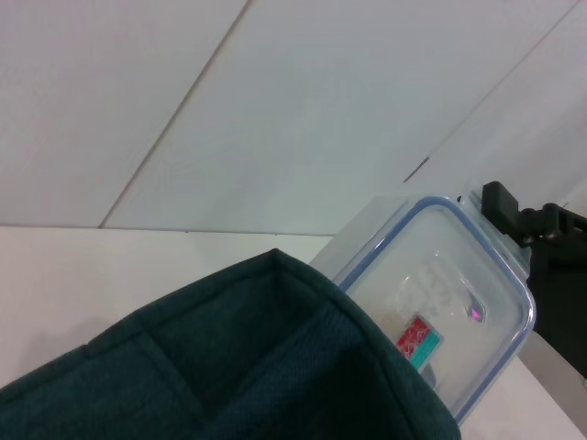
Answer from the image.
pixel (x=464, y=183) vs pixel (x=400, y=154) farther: Pixel (x=464, y=183).
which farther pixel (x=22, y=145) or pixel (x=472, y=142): Pixel (x=472, y=142).
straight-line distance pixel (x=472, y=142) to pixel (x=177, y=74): 45.4 centimetres.
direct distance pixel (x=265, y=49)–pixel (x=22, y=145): 17.1 centimetres.
